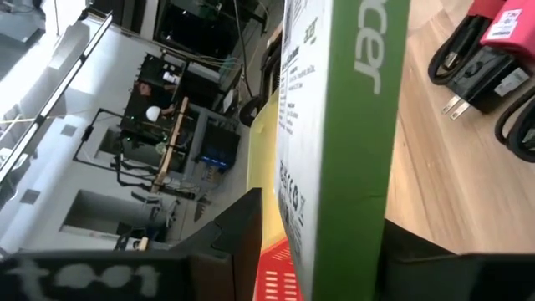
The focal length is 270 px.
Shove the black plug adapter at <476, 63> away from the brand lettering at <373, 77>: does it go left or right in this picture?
right
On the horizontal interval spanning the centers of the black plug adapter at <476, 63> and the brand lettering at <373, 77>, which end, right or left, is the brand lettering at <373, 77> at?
left
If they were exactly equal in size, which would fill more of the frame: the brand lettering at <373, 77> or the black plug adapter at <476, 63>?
the brand lettering
